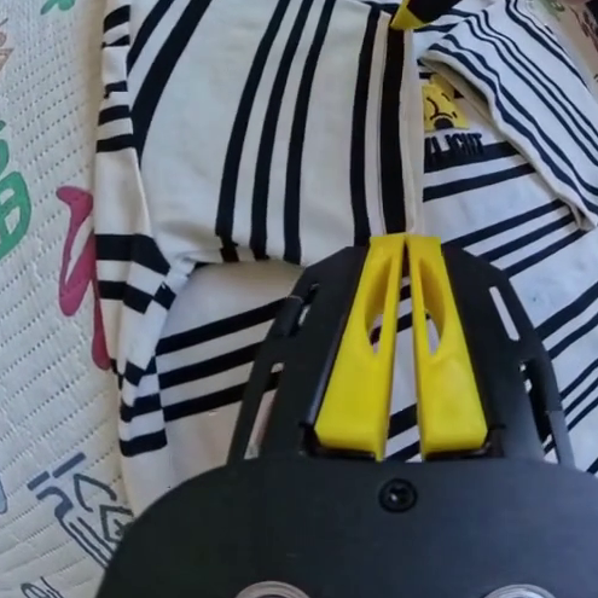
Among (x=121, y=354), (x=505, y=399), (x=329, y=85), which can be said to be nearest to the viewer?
(x=505, y=399)

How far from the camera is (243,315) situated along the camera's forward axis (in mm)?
180

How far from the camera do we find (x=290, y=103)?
18.7 cm

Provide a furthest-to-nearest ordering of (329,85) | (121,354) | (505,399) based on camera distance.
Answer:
1. (329,85)
2. (121,354)
3. (505,399)

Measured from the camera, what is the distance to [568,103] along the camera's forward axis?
0.211 meters

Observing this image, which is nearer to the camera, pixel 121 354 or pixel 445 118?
pixel 121 354

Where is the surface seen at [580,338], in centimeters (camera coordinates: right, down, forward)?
(21.6, 4.3, 20.6)

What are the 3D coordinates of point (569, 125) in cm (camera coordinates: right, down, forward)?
(24.2, -15.5, 21.1)

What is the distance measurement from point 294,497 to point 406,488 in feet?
0.063

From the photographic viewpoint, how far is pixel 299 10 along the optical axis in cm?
19.0

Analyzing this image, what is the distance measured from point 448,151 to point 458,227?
0.055 meters

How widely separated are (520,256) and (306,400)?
0.673ft

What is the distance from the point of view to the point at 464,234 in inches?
7.79

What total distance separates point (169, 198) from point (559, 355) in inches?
11.07

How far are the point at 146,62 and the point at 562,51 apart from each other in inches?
15.66

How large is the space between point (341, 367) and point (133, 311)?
0.121 m

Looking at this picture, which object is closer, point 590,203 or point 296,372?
point 296,372

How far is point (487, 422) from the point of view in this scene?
0.200ft

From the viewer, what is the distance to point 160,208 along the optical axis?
17.4 cm

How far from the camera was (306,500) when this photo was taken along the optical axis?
2.16 inches

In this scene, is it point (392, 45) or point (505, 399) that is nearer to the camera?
point (505, 399)

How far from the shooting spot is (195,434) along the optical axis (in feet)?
0.567

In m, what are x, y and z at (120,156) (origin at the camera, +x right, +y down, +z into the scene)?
(-0.106, -0.072, 0.173)
